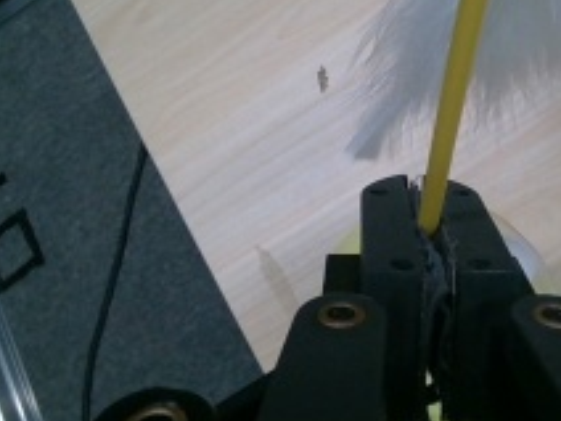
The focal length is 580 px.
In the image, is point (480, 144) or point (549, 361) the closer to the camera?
point (549, 361)

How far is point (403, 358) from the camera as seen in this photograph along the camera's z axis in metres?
0.09

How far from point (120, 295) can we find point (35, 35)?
1.875 feet

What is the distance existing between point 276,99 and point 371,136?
6.3 centimetres

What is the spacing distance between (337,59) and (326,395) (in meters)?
0.29

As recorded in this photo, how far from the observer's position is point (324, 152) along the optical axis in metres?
0.33

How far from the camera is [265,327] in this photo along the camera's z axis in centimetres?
32.0

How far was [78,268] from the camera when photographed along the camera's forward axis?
1111 mm

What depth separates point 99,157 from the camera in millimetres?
1136

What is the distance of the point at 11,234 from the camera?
117.1cm

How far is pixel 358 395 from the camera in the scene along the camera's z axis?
0.06 metres

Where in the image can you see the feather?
(525,48)

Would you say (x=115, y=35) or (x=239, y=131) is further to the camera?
(x=115, y=35)

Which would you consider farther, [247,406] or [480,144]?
[480,144]

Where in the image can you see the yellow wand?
[461, 48]

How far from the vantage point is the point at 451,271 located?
8.6 cm

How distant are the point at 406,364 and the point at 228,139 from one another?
274 mm

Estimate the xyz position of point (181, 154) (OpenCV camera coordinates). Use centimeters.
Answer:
(-5.8, -3.3, 35.5)

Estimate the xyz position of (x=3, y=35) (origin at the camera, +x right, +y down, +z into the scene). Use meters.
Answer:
(-0.562, -0.361, 1.265)
